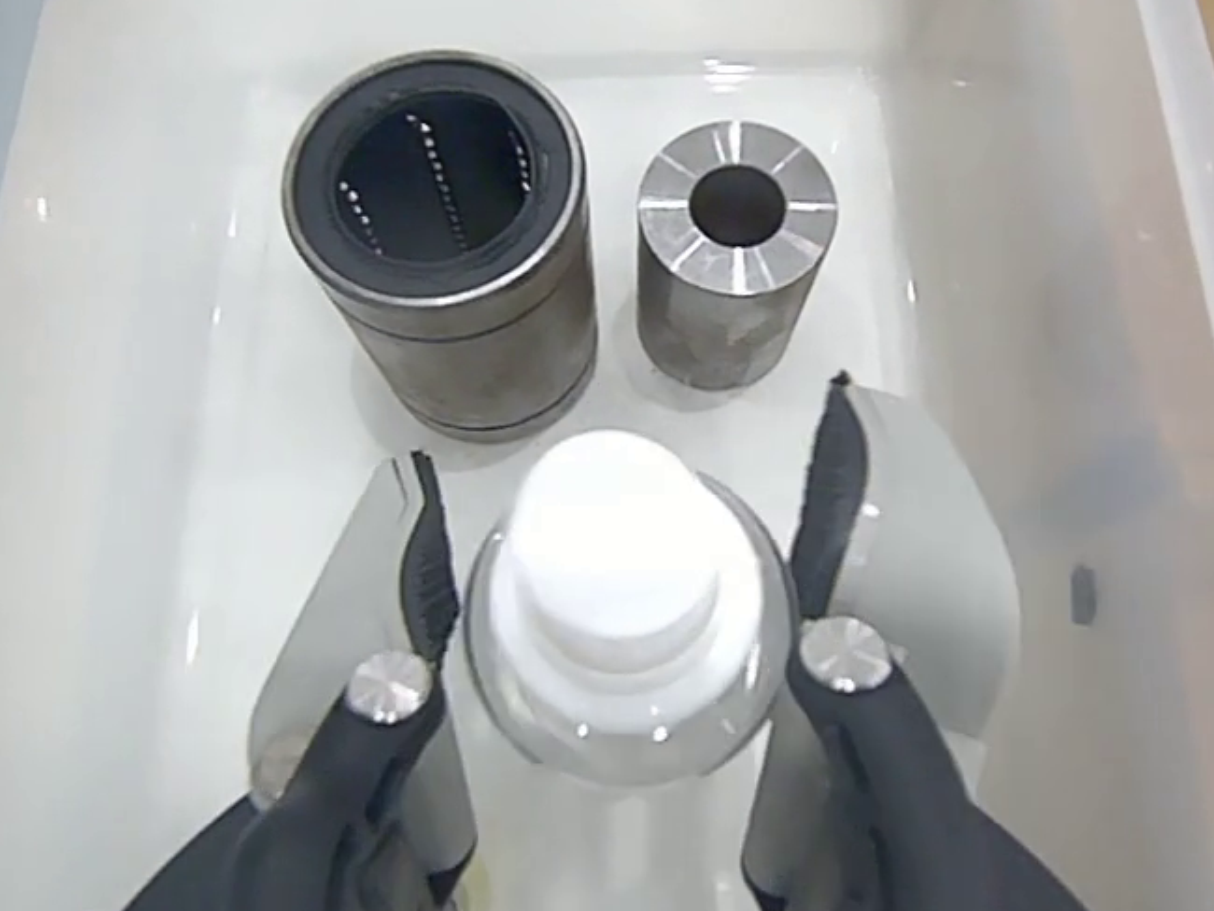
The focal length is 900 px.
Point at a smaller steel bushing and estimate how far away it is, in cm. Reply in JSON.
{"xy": [723, 273], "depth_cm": 16.5}
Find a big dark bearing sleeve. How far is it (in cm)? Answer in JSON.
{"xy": [447, 273], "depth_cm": 14.5}
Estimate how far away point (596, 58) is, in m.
0.235
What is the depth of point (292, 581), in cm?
20.1
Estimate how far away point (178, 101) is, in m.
0.223
